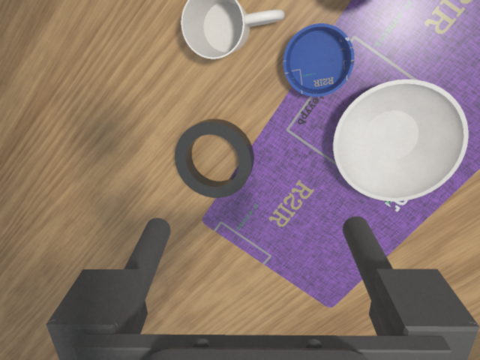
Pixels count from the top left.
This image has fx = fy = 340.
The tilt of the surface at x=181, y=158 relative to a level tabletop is 0°.
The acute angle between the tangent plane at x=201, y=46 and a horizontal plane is 85°.
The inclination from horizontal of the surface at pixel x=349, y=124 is 46°.
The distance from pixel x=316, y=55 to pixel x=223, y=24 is 123 millimeters.
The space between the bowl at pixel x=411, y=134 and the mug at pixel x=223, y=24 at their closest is 122 millimeters.
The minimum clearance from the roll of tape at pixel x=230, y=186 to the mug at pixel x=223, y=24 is 84 millimeters.
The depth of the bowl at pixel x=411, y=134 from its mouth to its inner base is 40 millimeters.
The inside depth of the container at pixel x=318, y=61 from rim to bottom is 27 millimeters.
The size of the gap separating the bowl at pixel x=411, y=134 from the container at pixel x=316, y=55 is 22 millimeters.
